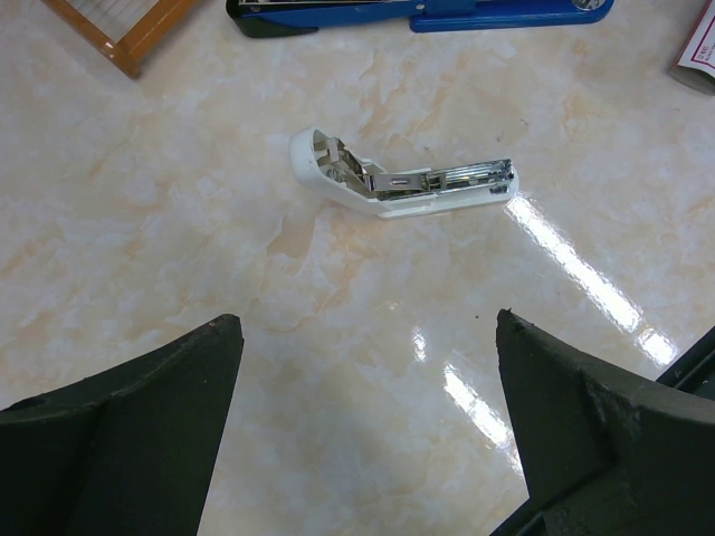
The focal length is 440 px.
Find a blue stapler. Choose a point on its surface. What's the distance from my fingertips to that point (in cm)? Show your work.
Where the fingertips would meet: at (365, 325), depth ≈ 14.9 cm
Blue stapler: at (259, 17), depth ≈ 32.3 cm
Ahead = object depth - fingertip depth = 32.3 - 14.9 = 17.4 cm
Right of the fingertips ≈ -7.8 cm
Down from the fingertips ≈ -20.7 cm
Total distance = sqrt(ahead^2 + right^2 + down^2) = sqrt(17.4^2 + (-7.8)^2 + (-20.7)^2) = 28.1 cm
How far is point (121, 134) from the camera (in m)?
0.344
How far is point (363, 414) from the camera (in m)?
0.304
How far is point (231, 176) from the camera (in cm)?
33.3
